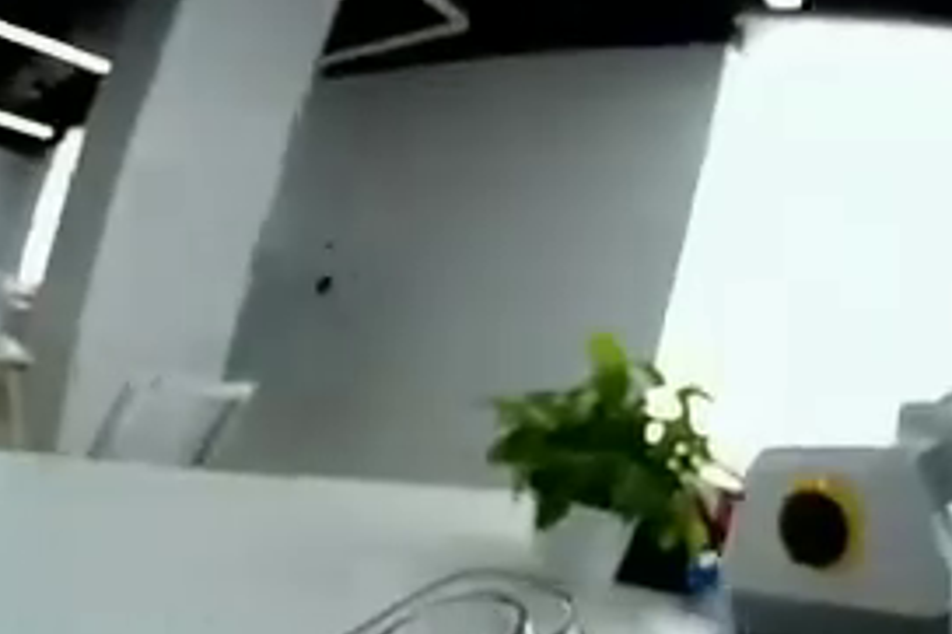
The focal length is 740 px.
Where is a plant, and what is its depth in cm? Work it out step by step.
Position in the image: (614, 443)
Opposite edges: (501, 418), (708, 453)
Apparent size = √((708 - 501)² + (453 - 418)²) = 210 px
Physical size ≈ 31.3 cm
Distance = focal length × physical size / apparent size = 740 × 31.3 / 210 = 110.3 cm
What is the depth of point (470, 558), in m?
1.109
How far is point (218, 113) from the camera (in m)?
2.475
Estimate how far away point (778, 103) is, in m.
2.305
